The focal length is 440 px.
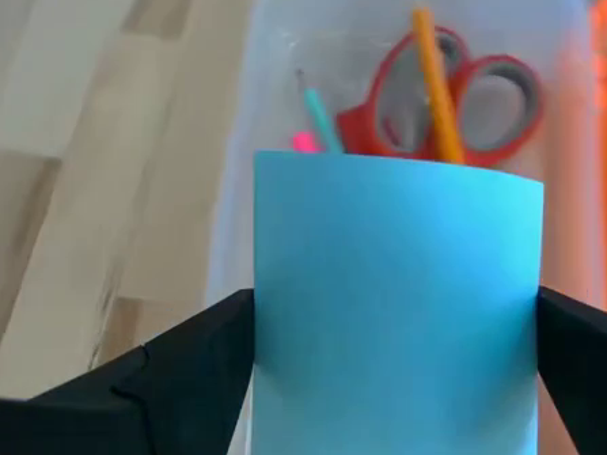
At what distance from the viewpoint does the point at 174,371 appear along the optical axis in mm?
69

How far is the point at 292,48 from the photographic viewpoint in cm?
21.3

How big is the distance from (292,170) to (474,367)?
0.169 ft

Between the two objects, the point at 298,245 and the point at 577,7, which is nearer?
the point at 298,245

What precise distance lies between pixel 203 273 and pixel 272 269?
10.9 cm

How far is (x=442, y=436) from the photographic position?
0.080 meters

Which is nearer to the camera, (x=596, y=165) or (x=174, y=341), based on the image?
(x=174, y=341)

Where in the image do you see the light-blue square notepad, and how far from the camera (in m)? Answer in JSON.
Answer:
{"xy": [397, 298], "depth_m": 0.079}

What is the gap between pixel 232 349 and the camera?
3.53 inches

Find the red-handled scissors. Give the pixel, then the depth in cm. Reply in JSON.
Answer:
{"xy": [458, 95], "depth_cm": 17.9}

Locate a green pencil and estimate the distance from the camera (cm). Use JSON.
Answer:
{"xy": [318, 118], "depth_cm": 19.7}

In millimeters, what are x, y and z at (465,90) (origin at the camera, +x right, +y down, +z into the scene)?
(69, -58, 180)

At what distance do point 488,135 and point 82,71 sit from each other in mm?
195

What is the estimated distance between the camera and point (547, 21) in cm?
18.7

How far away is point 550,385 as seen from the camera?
8.9 centimetres

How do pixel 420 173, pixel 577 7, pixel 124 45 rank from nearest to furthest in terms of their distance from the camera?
pixel 420 173 → pixel 577 7 → pixel 124 45

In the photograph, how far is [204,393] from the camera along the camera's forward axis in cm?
7.8

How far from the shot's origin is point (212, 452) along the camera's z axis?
0.082 metres

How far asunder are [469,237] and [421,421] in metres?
0.035

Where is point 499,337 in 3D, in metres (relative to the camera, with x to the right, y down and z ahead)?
(0.038, 0.022, 0.082)
